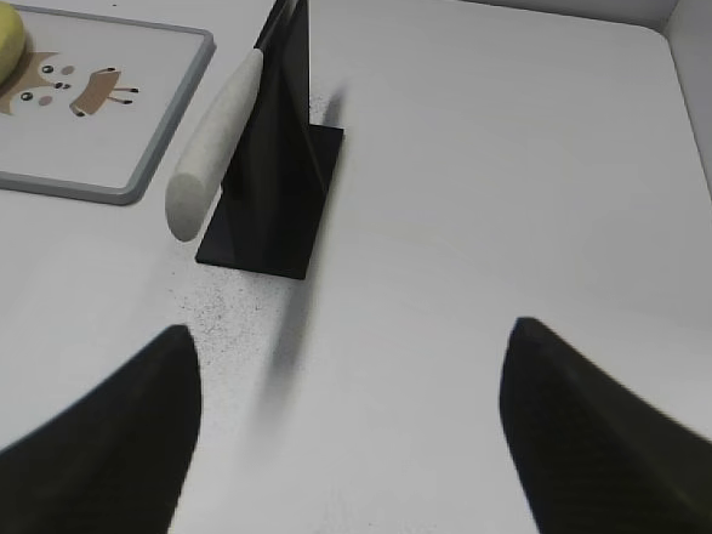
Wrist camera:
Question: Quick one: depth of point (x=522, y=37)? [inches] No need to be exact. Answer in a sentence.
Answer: It's roughly 23 inches from the lens.

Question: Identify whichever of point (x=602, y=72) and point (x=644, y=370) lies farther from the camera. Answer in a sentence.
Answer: Point (x=602, y=72) lies farther out.

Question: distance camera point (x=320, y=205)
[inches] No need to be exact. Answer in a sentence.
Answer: I'd estimate 18 inches.

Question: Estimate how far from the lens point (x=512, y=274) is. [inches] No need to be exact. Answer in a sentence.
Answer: The depth is 17 inches.

